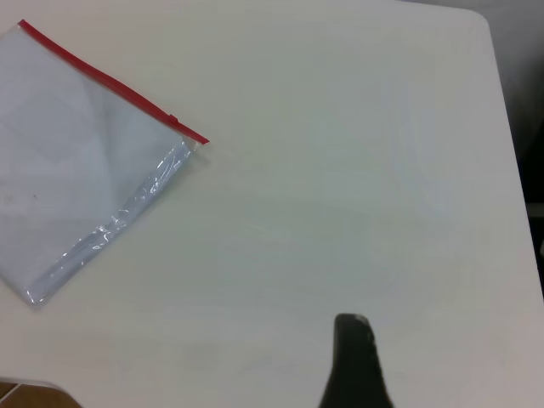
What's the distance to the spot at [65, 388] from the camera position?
44.2 cm

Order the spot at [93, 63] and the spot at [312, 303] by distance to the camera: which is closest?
the spot at [312, 303]

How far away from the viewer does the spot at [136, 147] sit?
57.7 cm

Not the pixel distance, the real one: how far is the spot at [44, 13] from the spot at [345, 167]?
44.3 cm

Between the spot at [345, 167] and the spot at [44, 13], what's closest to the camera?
the spot at [345, 167]

